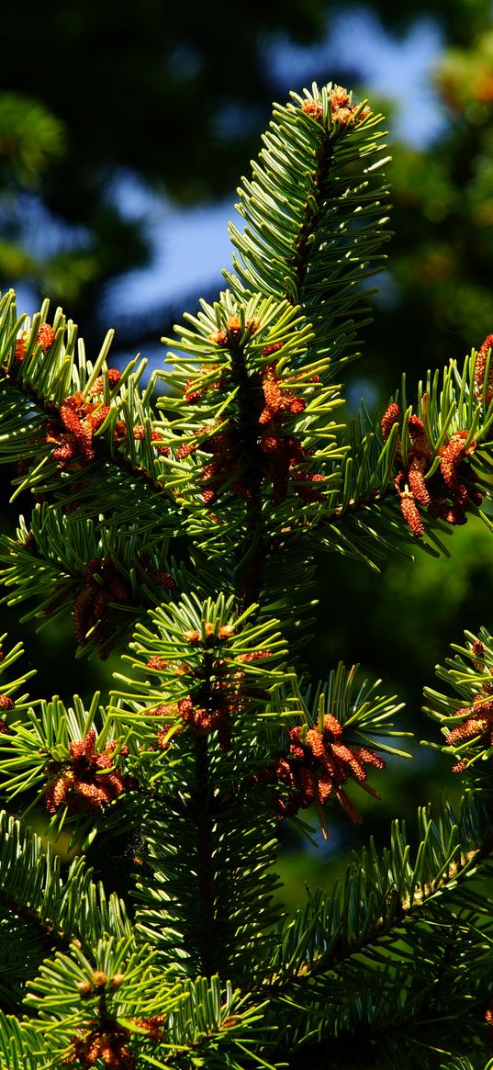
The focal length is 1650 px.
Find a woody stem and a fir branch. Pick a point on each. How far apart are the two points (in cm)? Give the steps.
Woody stem: at (252, 484), depth ≈ 49.0 cm
Fir branch: at (315, 214), depth ≈ 53.7 cm
Difference across the image ≈ 9.1 cm
Depth difference = 53.7 − 49.0 = 4.7 cm
Straight-line distance = √(difference across the image² + depth difference²) = √(9.1² + 4.7²) = 10.2 cm
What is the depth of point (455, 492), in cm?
49.9
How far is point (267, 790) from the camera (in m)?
0.499
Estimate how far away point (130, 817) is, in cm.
51.8
